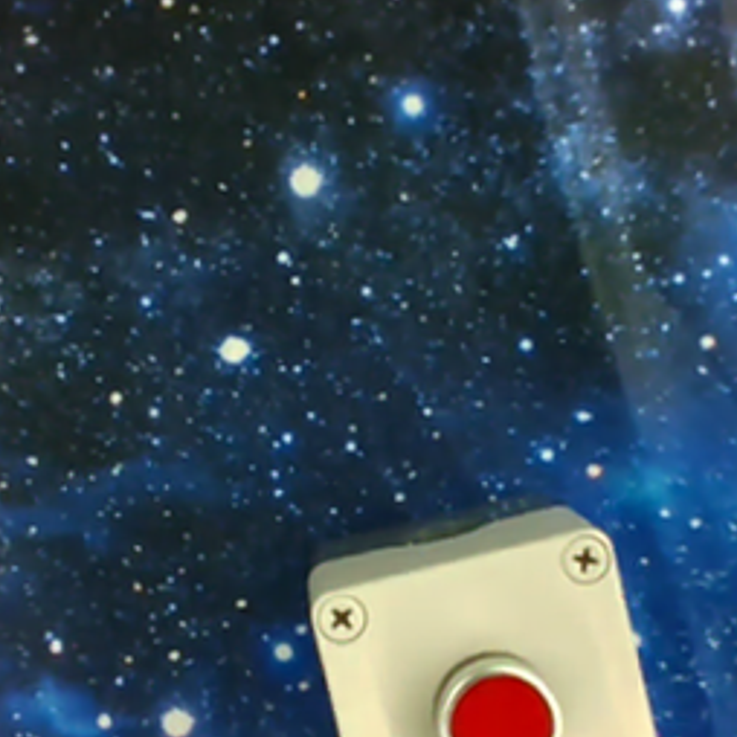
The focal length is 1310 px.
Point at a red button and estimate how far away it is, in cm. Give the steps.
Position in the image: (506, 715)
Edges: (455, 708), (555, 724)
Span in the image = sqrt((555 - 455)^2 + (724 - 708)^2) = 101 px
Physical span: about 2.4 cm
Depth = focal length * physical span / span in the image = 1310 * 2.4 / 101 = 31.1 cm
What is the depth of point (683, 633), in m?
0.40
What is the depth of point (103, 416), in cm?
38.7
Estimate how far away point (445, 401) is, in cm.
39.2
